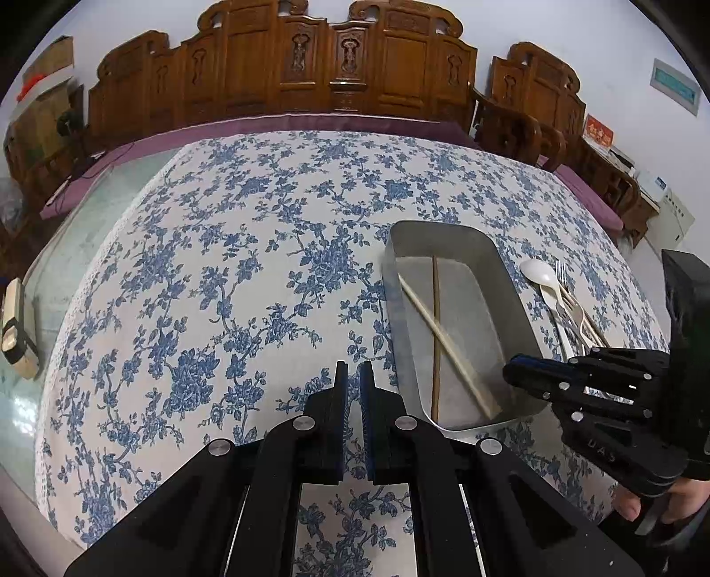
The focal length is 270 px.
Camera-wise, point 365,171 or point 574,322, which is closer? Tell me briefly.
Should be point 574,322.

What is the depth value of point 278,117? Tell me briefly.
I'd estimate 92 cm.

I'd like to know the distance between point 461,302 and point 463,256. Tell me briefly.
Approximately 6 cm.

How much farther from the camera is point 358,99 than point 461,302? Tell me briefly.
Point 358,99 is 69 cm farther back.

Taking depth into account, what's the distance between point 574,322 and point 278,117? Tell me briefly.
My estimate is 120 cm.

What depth does the camera see point 463,256 at? Tell me briefly.
31 cm, roughly.

